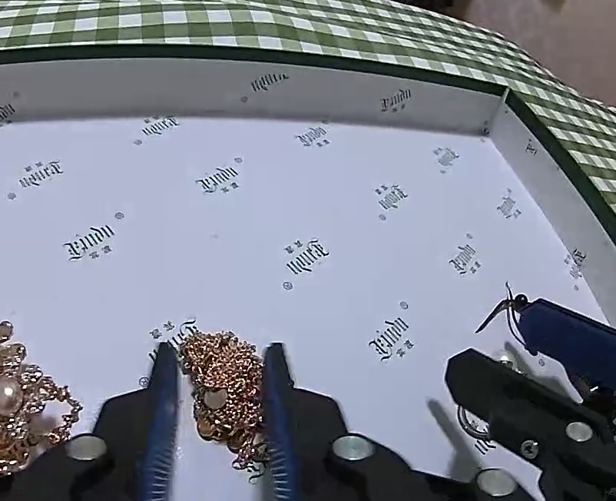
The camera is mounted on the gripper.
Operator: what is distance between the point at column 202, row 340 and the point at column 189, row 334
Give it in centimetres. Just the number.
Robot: 0.8
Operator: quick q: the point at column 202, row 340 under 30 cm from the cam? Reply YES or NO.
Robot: YES
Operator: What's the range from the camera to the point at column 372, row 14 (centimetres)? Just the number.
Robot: 43.2
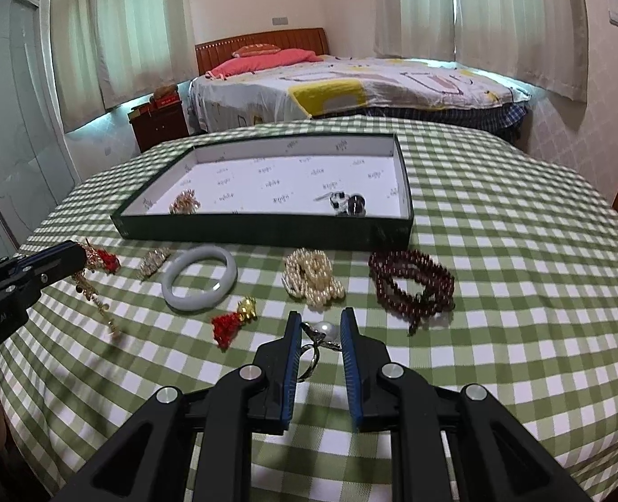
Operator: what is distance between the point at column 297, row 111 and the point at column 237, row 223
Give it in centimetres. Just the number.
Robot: 49.1
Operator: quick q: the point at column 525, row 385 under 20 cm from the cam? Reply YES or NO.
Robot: YES
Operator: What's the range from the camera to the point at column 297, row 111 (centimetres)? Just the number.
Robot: 60.7
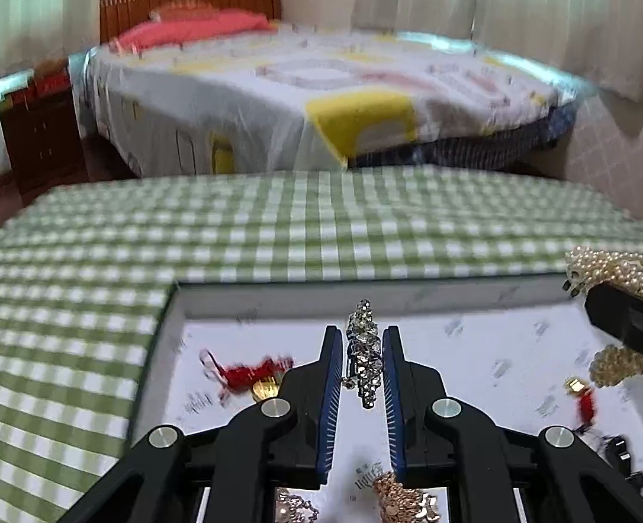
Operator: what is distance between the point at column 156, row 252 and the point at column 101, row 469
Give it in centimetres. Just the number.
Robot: 20.5
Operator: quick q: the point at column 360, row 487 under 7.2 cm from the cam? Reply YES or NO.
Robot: NO
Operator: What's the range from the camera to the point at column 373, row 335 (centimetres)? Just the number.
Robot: 12.8
